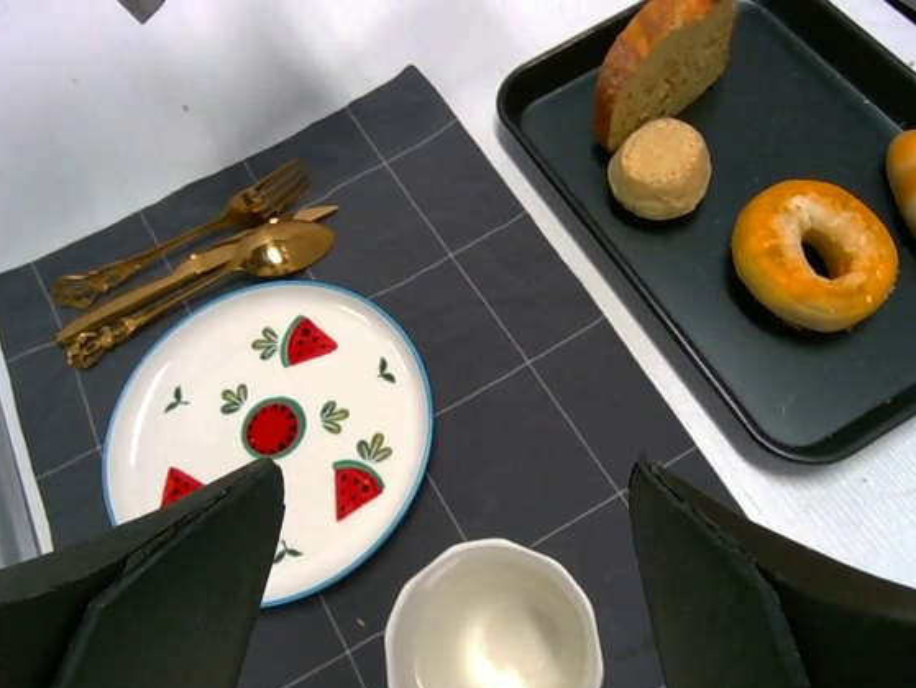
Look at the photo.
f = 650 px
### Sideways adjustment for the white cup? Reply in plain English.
To line the gripper up with the white cup, it needs to move 1.1 centimetres to the right.

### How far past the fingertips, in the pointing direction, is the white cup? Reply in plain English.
Looking down the gripper's axis, the fingertips are behind the white cup by 0.8 centimetres.

